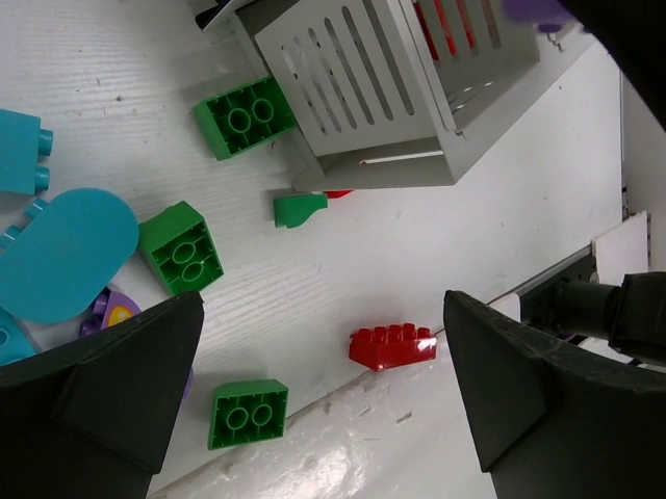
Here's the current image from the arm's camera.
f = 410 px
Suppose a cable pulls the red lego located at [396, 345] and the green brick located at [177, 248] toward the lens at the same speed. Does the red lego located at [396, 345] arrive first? no
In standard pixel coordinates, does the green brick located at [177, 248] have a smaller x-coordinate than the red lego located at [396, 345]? yes
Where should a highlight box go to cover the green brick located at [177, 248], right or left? left
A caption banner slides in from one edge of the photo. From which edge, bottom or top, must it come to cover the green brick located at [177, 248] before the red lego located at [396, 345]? top
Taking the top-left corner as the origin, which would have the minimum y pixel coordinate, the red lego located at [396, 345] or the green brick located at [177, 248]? the green brick
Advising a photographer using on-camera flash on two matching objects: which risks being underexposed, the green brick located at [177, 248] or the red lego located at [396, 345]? the red lego
